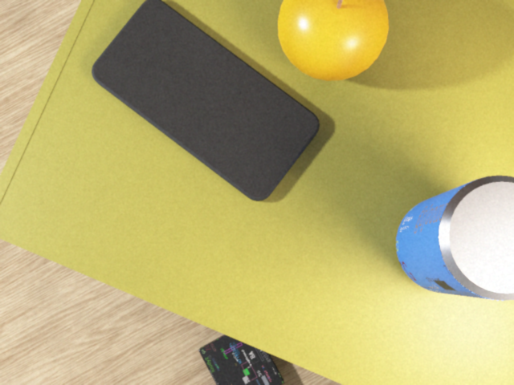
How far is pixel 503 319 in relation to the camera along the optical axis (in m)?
0.482

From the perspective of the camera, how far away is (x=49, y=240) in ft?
1.598

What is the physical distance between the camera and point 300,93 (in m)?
0.499

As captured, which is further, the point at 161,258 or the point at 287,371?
the point at 287,371

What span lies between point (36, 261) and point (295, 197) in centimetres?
51.4

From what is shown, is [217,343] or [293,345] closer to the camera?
[293,345]

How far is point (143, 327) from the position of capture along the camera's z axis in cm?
88.5

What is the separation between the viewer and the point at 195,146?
48.6cm

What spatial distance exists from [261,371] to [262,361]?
0.041ft

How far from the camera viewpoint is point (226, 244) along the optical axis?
0.487m

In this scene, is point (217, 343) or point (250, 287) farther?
point (217, 343)

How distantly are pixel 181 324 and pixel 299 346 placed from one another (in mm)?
429

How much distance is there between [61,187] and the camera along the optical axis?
0.491 meters

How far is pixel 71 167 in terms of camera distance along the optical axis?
0.493 metres

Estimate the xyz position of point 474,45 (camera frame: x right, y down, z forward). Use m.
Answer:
(0.155, -0.105, 0.503)

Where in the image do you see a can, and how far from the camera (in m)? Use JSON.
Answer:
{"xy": [463, 241], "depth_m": 0.366}

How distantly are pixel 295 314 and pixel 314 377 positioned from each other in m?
0.426

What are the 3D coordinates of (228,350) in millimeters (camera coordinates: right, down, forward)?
(-35, 192, 854)
